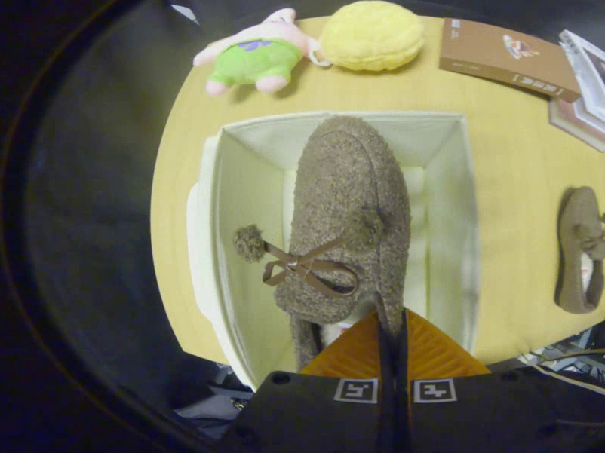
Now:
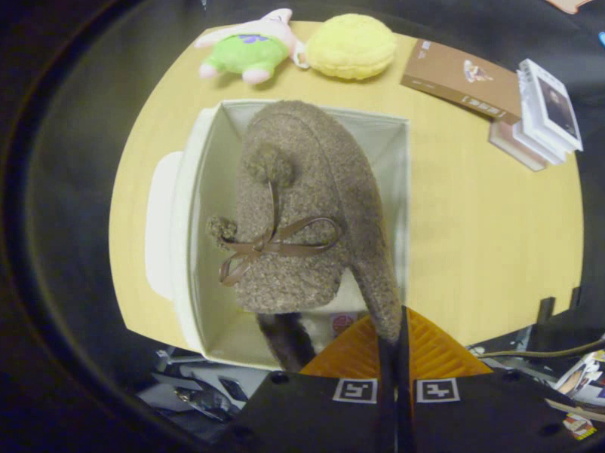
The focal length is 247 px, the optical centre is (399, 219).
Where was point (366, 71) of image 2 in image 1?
[397, 59]
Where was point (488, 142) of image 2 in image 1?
[549, 124]
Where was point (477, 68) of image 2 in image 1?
[519, 42]
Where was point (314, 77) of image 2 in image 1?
[339, 73]
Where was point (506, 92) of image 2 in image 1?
[558, 66]
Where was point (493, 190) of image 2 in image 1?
[563, 180]
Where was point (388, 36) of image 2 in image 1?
[410, 18]
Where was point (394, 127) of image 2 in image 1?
[447, 125]
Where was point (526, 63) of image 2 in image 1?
[566, 34]
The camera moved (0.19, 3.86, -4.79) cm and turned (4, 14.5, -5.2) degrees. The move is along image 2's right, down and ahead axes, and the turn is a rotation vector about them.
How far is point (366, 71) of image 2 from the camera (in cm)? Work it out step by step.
Match in image 1: (397, 59)
Lens distortion: too large to triangulate
Depth by eye ≈ 34.5 cm
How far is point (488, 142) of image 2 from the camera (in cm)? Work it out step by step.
Match in image 1: (549, 124)
Lens distortion: too large to triangulate
Depth by eye ≈ 48.9 cm
